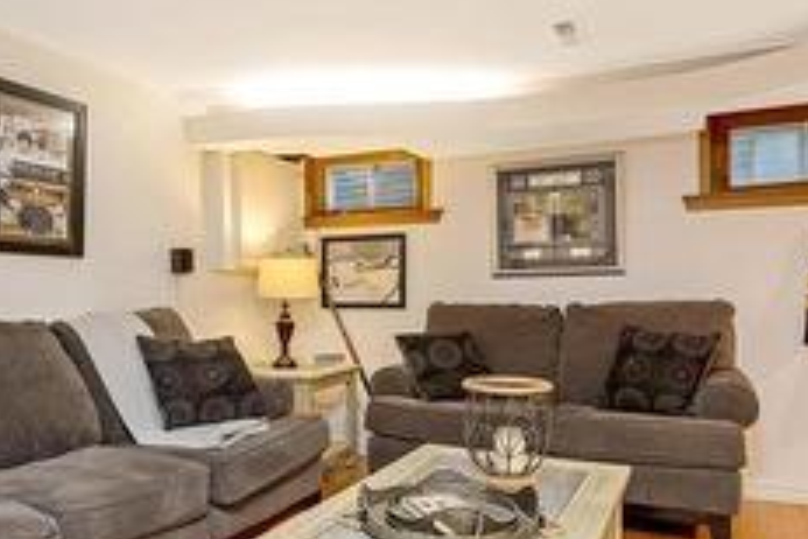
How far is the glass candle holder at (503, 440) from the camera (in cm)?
190.7
